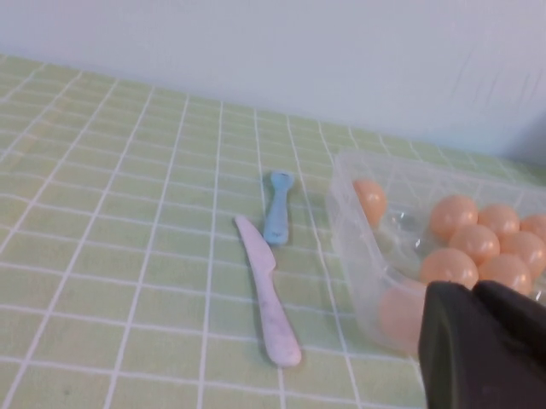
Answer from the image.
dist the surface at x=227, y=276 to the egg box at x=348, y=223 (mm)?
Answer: approx. 112 mm
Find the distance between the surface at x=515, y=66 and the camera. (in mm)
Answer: approx. 772 mm
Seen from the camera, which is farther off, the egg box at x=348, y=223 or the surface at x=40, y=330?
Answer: the egg box at x=348, y=223
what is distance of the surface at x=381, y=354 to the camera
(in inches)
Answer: approx. 14.4 in
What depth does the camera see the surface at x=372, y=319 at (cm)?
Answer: approx. 36.8 cm
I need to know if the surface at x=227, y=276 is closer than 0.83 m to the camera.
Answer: yes
